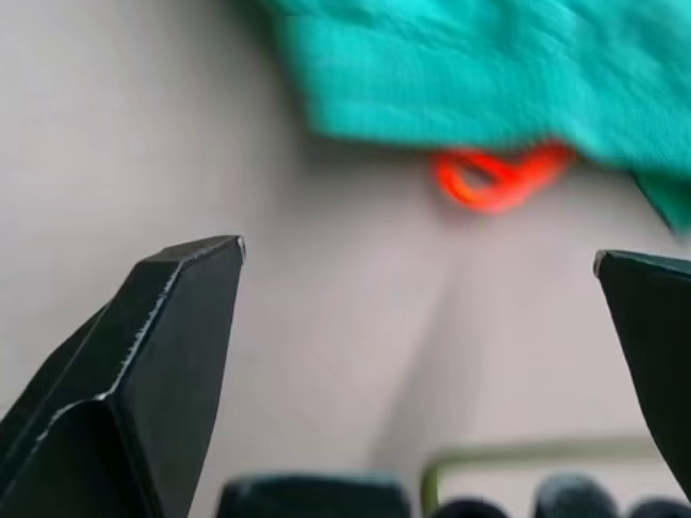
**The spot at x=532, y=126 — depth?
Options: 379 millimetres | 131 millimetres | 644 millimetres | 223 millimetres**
131 millimetres

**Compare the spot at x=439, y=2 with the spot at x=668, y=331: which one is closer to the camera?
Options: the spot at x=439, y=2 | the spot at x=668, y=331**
the spot at x=668, y=331

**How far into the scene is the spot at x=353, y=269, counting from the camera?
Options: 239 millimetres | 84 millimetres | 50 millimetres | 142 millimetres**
142 millimetres

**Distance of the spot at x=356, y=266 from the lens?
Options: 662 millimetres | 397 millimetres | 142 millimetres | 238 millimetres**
142 millimetres

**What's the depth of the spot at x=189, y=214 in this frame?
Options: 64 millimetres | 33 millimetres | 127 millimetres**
127 millimetres

